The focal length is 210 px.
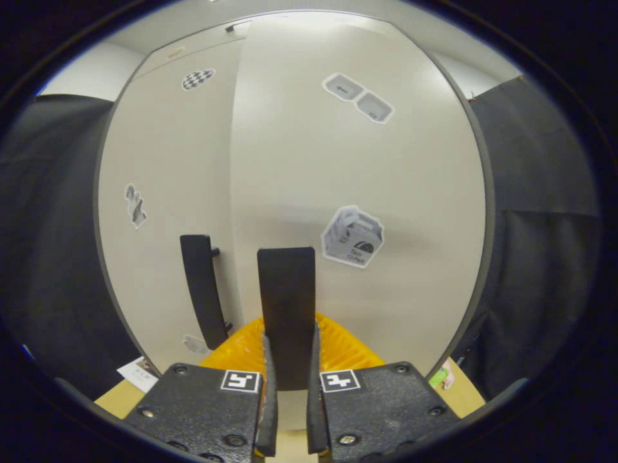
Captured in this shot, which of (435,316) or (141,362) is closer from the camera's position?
(435,316)

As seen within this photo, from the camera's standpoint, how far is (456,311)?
0.579ft

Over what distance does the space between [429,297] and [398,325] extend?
0.148 feet

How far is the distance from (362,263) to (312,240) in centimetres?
4.8

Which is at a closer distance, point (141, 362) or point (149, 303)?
point (149, 303)

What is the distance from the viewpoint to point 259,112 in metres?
0.155

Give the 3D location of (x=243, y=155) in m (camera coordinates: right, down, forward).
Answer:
(-0.055, -0.074, 0.161)

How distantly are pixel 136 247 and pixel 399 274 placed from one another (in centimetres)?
29.4

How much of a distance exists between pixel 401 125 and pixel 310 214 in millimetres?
128

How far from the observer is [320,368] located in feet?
0.237

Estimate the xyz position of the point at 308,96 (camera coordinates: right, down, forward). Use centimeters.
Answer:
(0.3, -14.1, 15.2)

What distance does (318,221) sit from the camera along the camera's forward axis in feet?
0.545

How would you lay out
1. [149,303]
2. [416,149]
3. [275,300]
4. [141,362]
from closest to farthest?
[275,300], [416,149], [149,303], [141,362]

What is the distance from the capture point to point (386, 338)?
18.0 centimetres

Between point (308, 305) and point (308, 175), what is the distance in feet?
0.364

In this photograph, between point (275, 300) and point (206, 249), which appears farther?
point (206, 249)

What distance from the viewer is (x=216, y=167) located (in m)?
0.179

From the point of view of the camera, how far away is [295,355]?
11.2cm

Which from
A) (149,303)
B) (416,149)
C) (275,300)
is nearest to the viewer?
(275,300)

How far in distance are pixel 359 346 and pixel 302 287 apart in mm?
50

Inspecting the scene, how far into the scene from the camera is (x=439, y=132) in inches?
5.95

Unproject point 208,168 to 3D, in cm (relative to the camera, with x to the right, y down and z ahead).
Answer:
(-9.8, -7.2, 17.9)

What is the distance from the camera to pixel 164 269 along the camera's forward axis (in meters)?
0.192
